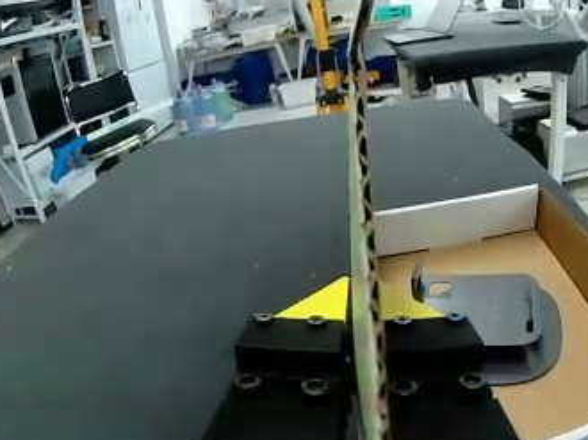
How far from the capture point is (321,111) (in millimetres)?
1297

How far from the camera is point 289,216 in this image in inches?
14.67

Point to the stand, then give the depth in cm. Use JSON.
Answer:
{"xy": [499, 323], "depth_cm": 16.7}

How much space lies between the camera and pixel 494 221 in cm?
24.0

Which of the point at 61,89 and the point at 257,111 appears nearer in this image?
the point at 61,89

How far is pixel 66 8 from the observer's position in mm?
2783

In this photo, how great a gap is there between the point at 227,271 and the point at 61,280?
20.2cm

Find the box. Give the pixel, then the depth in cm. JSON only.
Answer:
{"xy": [457, 218], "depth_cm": 24.3}

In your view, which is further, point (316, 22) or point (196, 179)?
point (316, 22)

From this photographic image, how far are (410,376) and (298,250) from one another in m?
0.247

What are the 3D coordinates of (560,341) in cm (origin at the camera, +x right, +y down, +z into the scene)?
(13.4, 7.3, 15.7)

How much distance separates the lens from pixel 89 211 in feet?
1.653

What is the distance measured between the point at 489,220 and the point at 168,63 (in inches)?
188.70

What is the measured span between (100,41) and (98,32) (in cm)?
13.7

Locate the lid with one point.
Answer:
(366, 84)

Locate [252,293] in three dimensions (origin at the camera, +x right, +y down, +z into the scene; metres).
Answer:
(-0.033, 0.056, 0.285)

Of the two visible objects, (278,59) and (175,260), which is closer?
(175,260)

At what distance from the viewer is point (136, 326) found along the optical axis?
0.898 ft

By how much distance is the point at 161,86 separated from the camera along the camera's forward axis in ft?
13.725

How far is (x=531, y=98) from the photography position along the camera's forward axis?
68.87 inches
